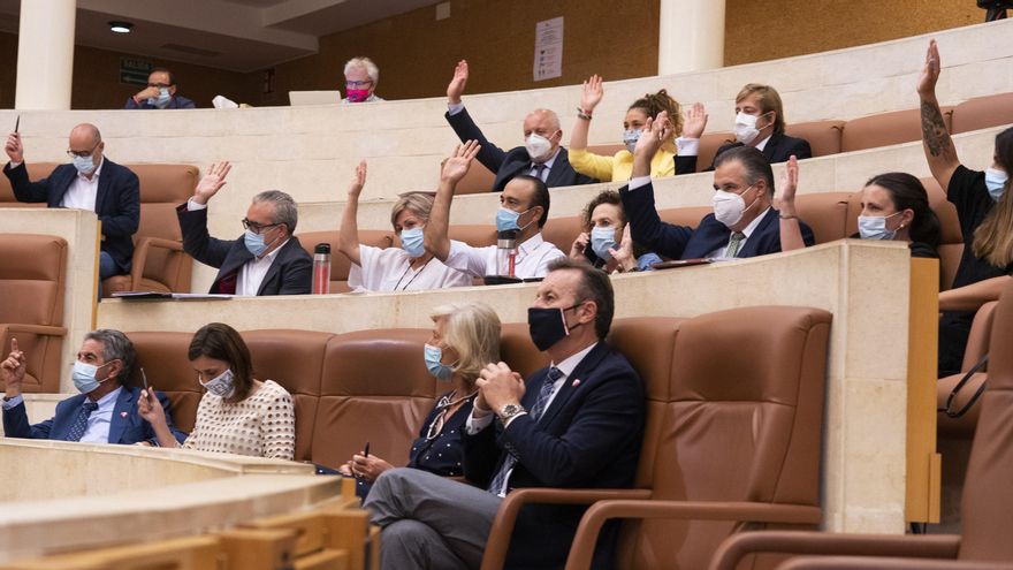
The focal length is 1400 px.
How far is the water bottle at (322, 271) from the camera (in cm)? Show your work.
Edge pixels: (322, 242), (320, 294)
True span ≈ 18.4 cm
Span in the image = √((322 − 320)² + (294 − 242)²) = 52 px
Distance = focal length × true span ÷ span in the image = 1400 × 18.4 ÷ 52 = 495.4 cm
